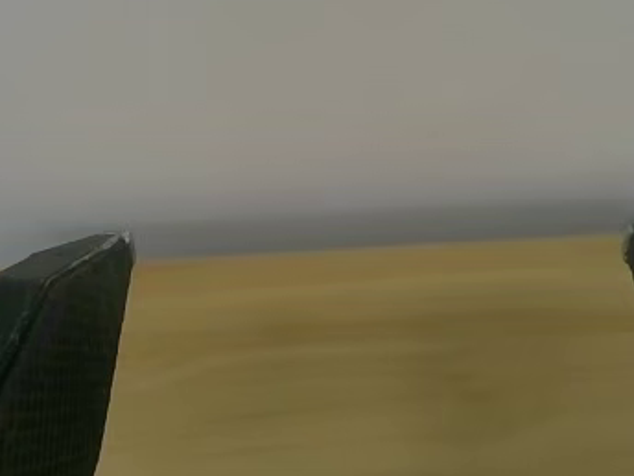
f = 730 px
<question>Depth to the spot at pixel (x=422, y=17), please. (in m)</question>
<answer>About 0.205 m</answer>
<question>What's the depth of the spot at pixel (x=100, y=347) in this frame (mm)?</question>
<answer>About 86 mm</answer>
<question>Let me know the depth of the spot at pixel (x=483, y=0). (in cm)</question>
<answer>About 19.9 cm</answer>
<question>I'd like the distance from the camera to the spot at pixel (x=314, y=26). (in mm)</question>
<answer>About 210 mm</answer>
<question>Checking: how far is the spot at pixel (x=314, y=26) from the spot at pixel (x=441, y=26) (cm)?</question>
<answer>About 3.7 cm</answer>
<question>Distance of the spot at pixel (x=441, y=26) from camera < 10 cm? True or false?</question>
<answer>False</answer>
